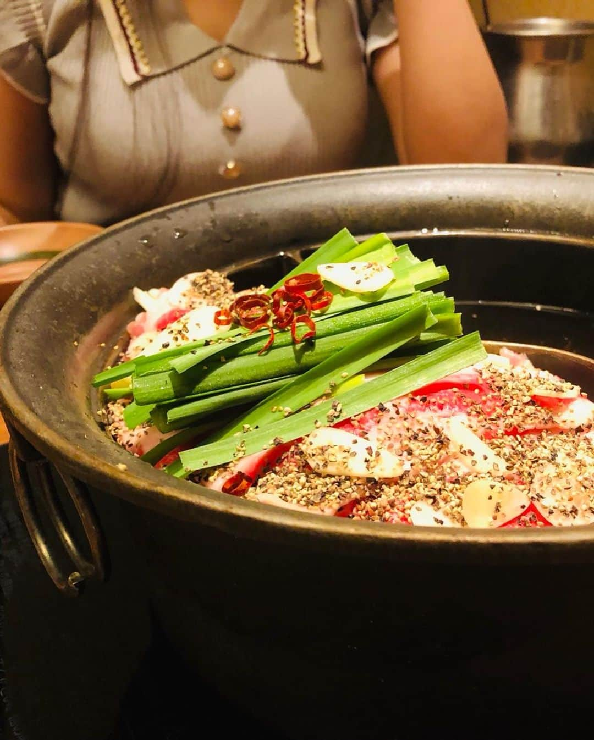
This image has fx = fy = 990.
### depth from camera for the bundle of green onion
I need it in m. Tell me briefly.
I'd say 0.256 m.

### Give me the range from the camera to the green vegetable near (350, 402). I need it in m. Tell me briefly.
About 0.248 m.

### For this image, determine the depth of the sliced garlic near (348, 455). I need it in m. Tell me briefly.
Roughly 0.232 m.

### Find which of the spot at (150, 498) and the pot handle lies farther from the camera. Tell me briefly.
Farther: the pot handle

